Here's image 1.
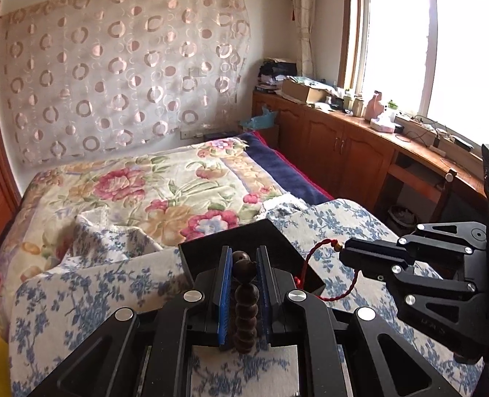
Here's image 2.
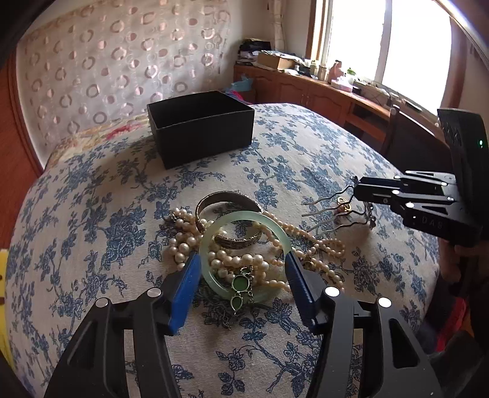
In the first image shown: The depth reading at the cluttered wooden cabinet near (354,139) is 128 cm.
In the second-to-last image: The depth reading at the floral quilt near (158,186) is 97 cm.
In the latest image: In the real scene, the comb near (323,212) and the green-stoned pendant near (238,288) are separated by 12 cm, point to point.
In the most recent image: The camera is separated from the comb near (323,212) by 19 cm.
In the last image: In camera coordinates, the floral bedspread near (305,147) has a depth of 28 cm.
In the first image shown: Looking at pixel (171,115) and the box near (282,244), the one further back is pixel (171,115).
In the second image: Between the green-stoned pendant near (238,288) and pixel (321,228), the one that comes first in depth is the green-stoned pendant near (238,288).
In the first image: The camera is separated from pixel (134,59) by 140 cm.
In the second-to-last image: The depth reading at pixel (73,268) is 47 cm.
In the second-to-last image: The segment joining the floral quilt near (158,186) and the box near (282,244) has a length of 83 cm.
